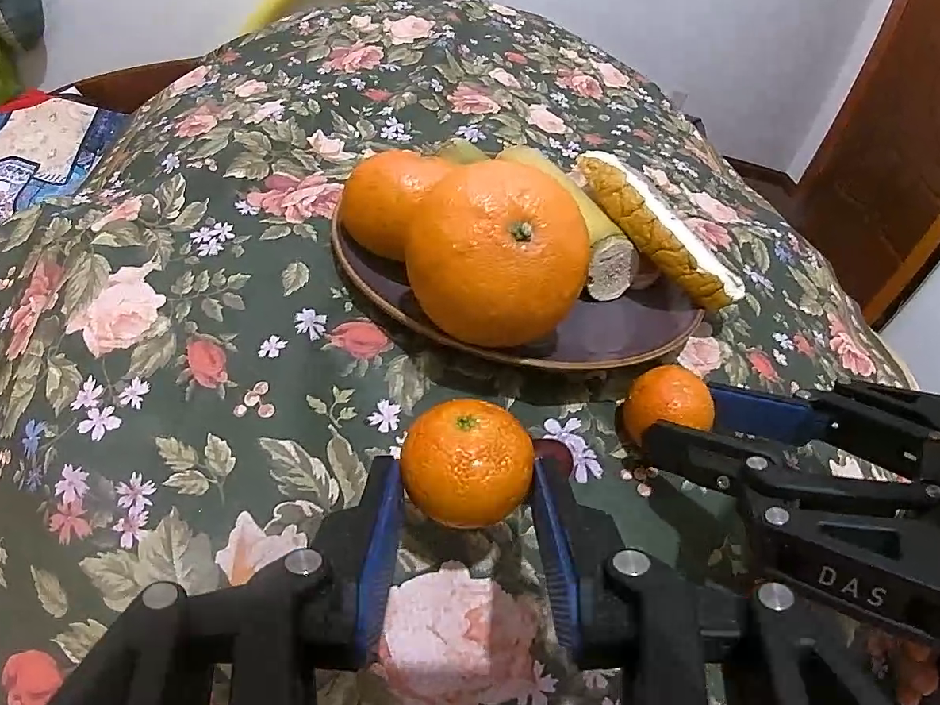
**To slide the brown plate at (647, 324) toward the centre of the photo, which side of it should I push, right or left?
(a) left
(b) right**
(b) right

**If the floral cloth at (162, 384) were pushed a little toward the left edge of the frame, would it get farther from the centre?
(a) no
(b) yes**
(b) yes

